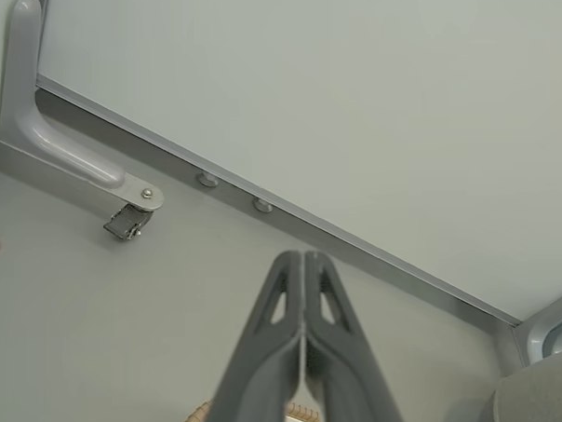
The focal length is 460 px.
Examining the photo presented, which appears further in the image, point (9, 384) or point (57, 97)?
point (57, 97)

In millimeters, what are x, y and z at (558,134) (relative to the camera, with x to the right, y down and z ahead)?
(384, -106, 618)

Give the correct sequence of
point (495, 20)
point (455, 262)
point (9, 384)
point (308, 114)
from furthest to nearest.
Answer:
1. point (455, 262)
2. point (308, 114)
3. point (495, 20)
4. point (9, 384)

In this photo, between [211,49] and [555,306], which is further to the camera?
[555,306]

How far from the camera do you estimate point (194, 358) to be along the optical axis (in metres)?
0.570

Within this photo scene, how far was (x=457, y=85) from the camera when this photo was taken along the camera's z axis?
0.592m

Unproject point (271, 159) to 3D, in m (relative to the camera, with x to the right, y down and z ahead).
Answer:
(-0.013, -0.078, 0.699)

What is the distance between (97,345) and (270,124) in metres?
0.372

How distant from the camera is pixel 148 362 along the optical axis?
1.764 ft

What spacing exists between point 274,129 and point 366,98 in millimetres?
137

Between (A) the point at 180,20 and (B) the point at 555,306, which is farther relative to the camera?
(B) the point at 555,306

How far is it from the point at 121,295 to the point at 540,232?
0.649m

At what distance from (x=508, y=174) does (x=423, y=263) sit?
0.705ft

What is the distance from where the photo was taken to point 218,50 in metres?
0.601

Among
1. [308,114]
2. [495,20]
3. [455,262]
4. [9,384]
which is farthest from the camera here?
[455,262]

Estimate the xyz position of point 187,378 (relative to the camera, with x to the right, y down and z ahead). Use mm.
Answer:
(-114, 206, 547)

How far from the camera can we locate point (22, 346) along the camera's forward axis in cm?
48.4

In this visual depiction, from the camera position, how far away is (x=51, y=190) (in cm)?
63.6

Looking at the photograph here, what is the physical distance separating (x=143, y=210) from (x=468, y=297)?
2.000 feet

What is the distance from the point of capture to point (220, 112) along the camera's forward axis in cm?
65.9

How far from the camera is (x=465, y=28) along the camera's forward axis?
0.547m

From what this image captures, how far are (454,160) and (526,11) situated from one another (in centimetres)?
21.0

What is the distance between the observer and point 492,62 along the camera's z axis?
1.864ft
